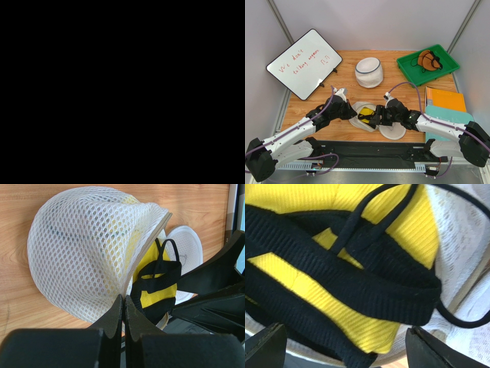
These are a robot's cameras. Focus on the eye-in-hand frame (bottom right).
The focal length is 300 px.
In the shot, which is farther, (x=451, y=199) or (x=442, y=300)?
(x=442, y=300)

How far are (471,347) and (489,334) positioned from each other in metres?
0.016

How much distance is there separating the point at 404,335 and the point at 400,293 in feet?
0.125

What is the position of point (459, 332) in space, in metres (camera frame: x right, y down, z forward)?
(0.058, 0.036, 0.193)

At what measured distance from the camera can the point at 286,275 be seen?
0.513 feet

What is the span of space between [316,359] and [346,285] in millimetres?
53

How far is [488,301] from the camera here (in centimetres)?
17.4

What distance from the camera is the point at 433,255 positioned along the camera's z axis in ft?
0.431

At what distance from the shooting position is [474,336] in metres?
0.188

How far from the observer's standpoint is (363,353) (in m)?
0.145

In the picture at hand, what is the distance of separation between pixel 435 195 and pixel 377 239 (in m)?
0.028

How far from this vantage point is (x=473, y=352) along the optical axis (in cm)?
19.1

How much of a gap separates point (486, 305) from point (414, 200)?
3.24 inches

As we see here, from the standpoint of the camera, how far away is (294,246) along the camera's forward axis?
0.140 meters

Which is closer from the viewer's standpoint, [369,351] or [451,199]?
[451,199]

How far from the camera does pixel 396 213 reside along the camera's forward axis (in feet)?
0.417

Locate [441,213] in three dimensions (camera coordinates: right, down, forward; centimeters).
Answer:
(2.9, -2.5, 12.5)

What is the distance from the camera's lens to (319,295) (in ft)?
0.492

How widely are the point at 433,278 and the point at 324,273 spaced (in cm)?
4.8

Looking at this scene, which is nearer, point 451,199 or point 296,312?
point 451,199

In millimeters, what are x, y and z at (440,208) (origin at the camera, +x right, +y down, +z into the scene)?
(29, -27, 124)
